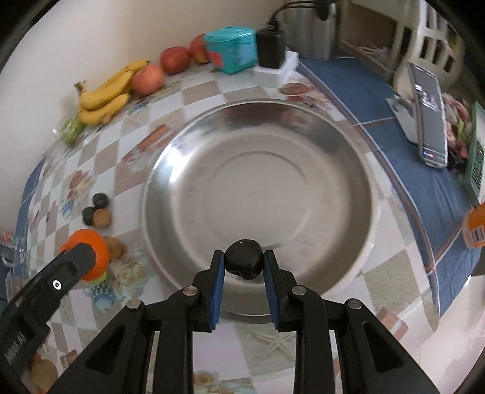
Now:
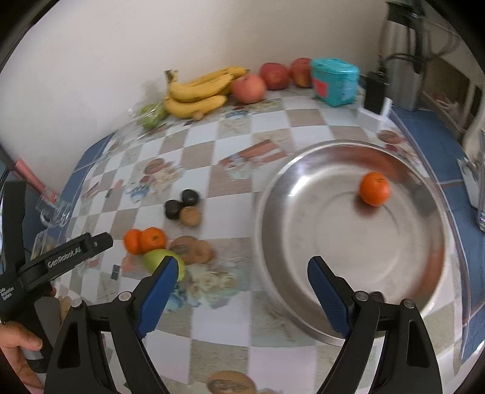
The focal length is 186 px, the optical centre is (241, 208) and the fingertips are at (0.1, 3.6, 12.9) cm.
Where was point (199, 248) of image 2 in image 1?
[108, 245]
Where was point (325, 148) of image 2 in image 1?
[207, 116]
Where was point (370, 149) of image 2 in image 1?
[260, 104]
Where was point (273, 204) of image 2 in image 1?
[157, 187]
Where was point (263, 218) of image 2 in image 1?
[148, 203]
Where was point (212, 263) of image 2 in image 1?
[124, 257]
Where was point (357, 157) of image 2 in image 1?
[246, 116]
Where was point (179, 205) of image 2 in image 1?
[93, 210]
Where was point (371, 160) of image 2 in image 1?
[262, 115]
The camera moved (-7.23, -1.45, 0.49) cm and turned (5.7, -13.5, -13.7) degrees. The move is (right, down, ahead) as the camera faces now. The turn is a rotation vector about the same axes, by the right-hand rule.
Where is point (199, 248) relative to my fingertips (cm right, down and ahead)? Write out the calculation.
In image 1: (108, 245)
Lens distortion: too large to triangulate
Estimated depth ~ 19.7 cm
Right of the camera ~ -4.6 cm
Down from the camera ~ 4.4 cm
From the fingertips = (right, down, depth) - fingertips = (-4.6, 4.4, 19.7) - (0.1, 3.6, 12.9) = (-4.7, 0.8, 6.8) cm
Between the fingers? no
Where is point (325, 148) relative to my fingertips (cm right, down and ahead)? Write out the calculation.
In image 1: (207, 116)
Lens distortion: too large to triangulate
Estimated depth ~ 20.7 cm
Right of the camera ~ 10.5 cm
Down from the camera ~ -7.6 cm
From the fingertips = (right, down, depth) - fingertips = (10.5, -7.6, 20.7) - (0.1, 3.6, 12.9) = (10.4, -11.2, 7.8) cm
Between the fingers? no
